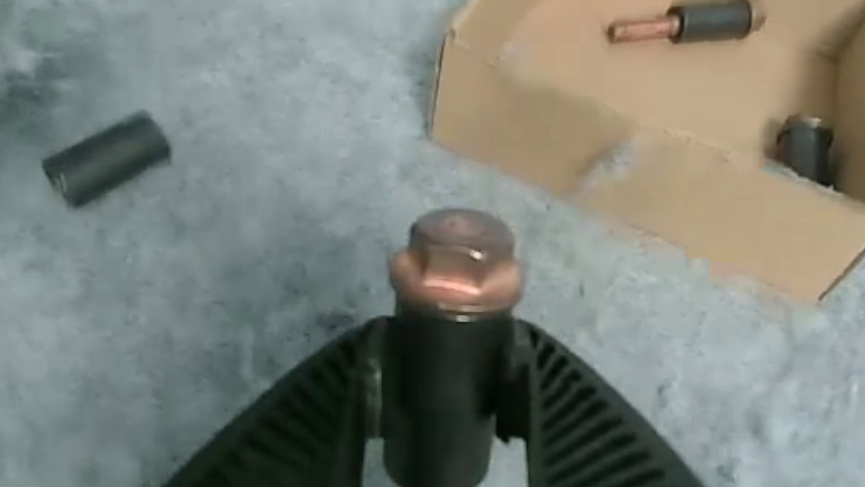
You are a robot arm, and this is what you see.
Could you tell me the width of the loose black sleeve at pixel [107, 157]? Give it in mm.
18
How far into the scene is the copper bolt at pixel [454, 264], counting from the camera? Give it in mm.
108
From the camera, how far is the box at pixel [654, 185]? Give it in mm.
248
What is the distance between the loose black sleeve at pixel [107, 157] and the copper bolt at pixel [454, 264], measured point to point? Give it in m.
0.175
